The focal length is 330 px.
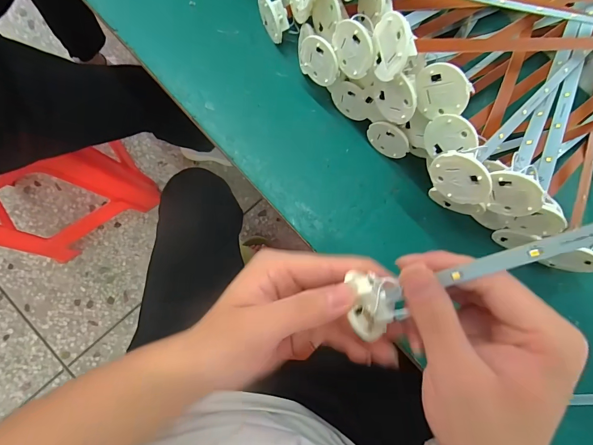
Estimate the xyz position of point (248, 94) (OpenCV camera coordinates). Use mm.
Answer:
(-45, -120, 305)

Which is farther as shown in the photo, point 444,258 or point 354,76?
point 354,76

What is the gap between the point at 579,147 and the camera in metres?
0.295

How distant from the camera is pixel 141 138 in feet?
3.436

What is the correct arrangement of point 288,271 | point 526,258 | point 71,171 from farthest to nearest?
point 71,171 > point 288,271 > point 526,258

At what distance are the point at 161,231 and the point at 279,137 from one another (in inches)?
12.73

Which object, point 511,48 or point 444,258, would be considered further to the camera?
point 511,48

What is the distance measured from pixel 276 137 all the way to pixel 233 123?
4.2 centimetres

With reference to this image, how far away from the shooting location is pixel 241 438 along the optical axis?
313mm

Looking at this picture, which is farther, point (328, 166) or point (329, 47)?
point (328, 166)

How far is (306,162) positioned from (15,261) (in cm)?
111.0

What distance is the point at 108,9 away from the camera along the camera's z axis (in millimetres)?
310

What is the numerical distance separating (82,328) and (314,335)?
101.4cm

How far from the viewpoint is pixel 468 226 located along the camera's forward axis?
0.293 metres

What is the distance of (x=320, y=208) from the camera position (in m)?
0.292

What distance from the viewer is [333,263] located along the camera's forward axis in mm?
200

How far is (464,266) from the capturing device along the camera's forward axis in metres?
0.158

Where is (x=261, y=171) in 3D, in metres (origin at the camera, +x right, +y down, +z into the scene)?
(-0.031, -0.046, 0.294)

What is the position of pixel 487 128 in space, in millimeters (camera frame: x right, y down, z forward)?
(143, -71, 246)

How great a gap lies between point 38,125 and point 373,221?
1.742 ft

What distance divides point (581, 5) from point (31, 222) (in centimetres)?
131.1

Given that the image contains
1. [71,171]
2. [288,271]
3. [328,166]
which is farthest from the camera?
[71,171]

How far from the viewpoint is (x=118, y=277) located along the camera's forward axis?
989 millimetres
